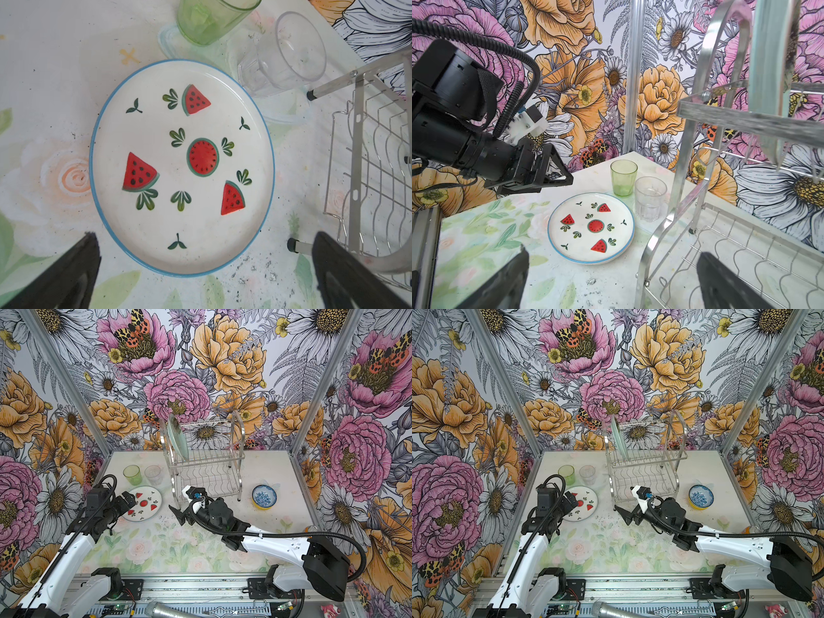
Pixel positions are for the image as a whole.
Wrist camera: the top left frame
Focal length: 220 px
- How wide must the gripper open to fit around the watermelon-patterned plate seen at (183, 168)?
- 8.2 in
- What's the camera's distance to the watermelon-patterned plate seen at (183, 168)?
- 9.1 in
